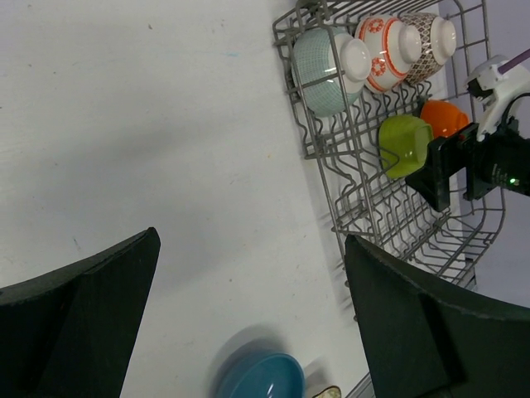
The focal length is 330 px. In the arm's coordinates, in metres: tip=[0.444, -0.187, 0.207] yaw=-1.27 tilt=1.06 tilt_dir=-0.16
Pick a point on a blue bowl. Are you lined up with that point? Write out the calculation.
Blue bowl: at (266, 373)
Spot straight below the gripper: (132, 221)
Offset right in the image ≈ 0.160 m
Offset up in the image ≈ -0.189 m
Image right, in the arm's axes = (cos(yaw), sin(yaw)) = (cos(-1.27), sin(-1.27)) = (0.296, -0.955)
Image up, in the arm's axes = (-sin(yaw), cos(yaw)) = (0.955, 0.296)
Move = offset right × image right + offset up × image up = 0.160 × (0.296, -0.955) + (-0.189) × (0.955, 0.296) = (-0.133, -0.209) m
New position = tip + move = (0.444, -0.187) + (-0.133, -0.209) = (0.311, -0.396) m
Length of the move = √((-0.133)² + (-0.209)²) = 0.248 m
Lined up (within 0.02 m)? 0.248 ≥ 0.02, so no
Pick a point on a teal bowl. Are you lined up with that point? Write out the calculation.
Teal bowl: at (313, 53)
Spot straight below the gripper: (132, 221)
Offset right in the image ≈ 0.186 m
Offset up in the image ≈ 0.195 m
Image right, in the arm's axes = (cos(yaw), sin(yaw)) = (cos(-1.27), sin(-1.27)) = (0.296, -0.955)
Image up, in the arm's axes = (-sin(yaw), cos(yaw)) = (0.955, 0.296)
Move = offset right × image right + offset up × image up = 0.186 × (0.296, -0.955) + 0.195 × (0.955, 0.296) = (0.241, -0.120) m
New position = tip + move = (0.444, -0.187) + (0.241, -0.120) = (0.685, -0.307) m
Length of the move = √(0.241² + (-0.120)²) = 0.269 m
Lined up (within 0.02 m)? 0.269 ≥ 0.02, so no
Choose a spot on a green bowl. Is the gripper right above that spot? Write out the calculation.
Green bowl: at (406, 136)
Spot straight below the gripper: (132, 221)
Offset right in the image ≈ 0.386 m
Offset up in the image ≈ 0.125 m
Image right, in the arm's axes = (cos(yaw), sin(yaw)) = (cos(-1.27), sin(-1.27)) = (0.296, -0.955)
Image up, in the arm's axes = (-sin(yaw), cos(yaw)) = (0.955, 0.296)
Move = offset right × image right + offset up × image up = 0.386 × (0.296, -0.955) + 0.125 × (0.955, 0.296) = (0.234, -0.332) m
New position = tip + move = (0.444, -0.187) + (0.234, -0.332) = (0.678, -0.519) m
Length of the move = √(0.234² + (-0.332)²) = 0.406 m
Lined up (within 0.02 m)? 0.406 ≥ 0.02, so no
